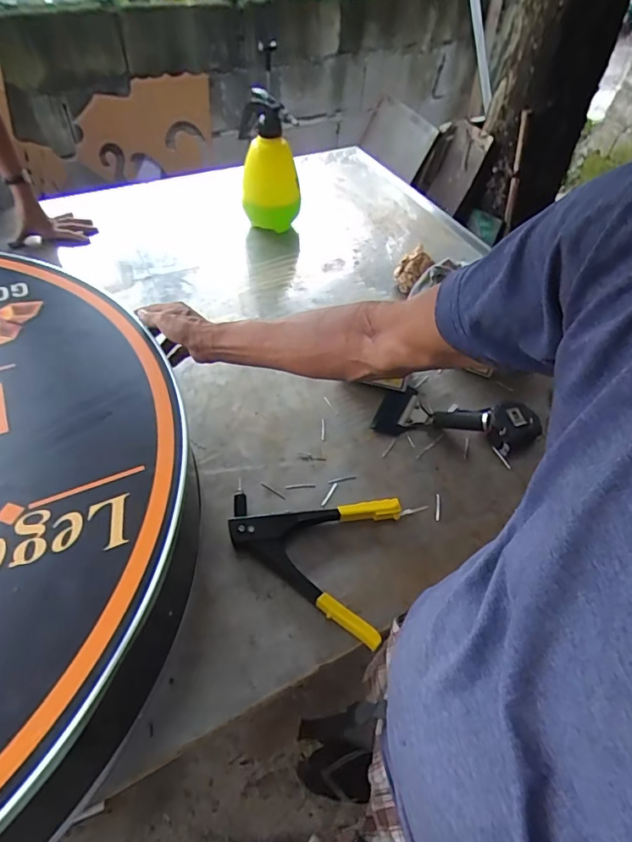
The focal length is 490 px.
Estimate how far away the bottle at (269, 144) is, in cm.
110.4
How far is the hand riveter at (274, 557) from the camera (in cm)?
64.2
